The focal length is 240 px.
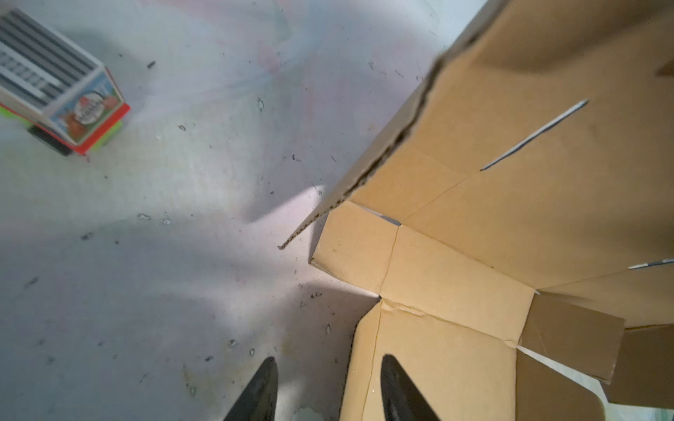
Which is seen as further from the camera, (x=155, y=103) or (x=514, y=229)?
(x=514, y=229)

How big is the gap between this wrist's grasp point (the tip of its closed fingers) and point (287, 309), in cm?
4.5

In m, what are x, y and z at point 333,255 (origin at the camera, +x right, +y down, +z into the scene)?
(0.004, 0.015, 0.149)

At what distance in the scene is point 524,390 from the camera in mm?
192

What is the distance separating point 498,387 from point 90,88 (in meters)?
0.296

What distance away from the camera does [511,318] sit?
0.203 metres

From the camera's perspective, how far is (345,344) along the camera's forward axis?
14.3 centimetres

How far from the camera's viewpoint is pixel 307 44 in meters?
0.175

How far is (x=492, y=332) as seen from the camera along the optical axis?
7.72 inches

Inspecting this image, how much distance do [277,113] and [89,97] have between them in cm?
9.0

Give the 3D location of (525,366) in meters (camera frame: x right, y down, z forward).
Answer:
(0.167, 0.107, 0.198)

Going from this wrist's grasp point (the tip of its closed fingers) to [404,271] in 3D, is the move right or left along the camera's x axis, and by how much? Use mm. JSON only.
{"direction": "right", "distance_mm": 56}

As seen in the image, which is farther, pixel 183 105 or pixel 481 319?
pixel 481 319

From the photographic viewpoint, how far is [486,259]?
0.621 ft

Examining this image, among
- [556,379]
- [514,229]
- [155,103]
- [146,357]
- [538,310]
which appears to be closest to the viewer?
[146,357]

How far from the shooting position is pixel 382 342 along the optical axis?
6.09 inches

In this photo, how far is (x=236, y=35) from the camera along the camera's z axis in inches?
5.96

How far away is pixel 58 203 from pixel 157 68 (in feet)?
0.258

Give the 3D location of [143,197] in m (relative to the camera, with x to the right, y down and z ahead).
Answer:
(-0.088, -0.015, 0.114)

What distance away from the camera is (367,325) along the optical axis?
0.151m

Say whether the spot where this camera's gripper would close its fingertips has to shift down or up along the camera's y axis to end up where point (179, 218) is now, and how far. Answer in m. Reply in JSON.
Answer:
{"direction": "up", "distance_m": 0.056}

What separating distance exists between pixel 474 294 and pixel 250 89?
21.7cm

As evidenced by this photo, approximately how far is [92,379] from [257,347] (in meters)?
0.065

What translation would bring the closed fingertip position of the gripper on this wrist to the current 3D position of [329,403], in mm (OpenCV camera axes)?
(2, 40, 38)

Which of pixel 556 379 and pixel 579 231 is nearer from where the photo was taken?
pixel 579 231

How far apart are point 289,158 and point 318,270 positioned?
69 mm

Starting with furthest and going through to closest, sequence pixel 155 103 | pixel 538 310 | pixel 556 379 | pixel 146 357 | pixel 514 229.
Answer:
pixel 538 310 → pixel 556 379 → pixel 514 229 → pixel 155 103 → pixel 146 357
